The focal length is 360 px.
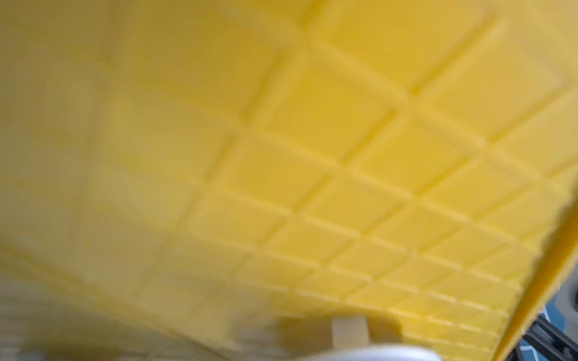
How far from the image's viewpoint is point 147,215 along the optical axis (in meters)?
0.06

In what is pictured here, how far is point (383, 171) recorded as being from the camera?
4.7cm

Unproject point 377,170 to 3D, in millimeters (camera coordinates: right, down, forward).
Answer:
(12, -1, 47)

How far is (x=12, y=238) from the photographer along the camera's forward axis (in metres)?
0.06

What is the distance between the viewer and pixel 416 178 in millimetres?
48

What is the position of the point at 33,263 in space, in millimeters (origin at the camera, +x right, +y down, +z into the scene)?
(-38, 12, 65)

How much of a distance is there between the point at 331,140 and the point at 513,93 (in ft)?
0.08

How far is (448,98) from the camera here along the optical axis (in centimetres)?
4.0

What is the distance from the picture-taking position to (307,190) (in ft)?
0.17

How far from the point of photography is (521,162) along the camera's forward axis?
4.5 centimetres

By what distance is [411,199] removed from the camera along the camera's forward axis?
0.167 feet

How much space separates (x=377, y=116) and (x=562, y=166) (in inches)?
1.12

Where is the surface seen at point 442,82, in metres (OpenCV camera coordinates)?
(0.018, -0.011, 0.040)

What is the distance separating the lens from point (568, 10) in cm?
3.5
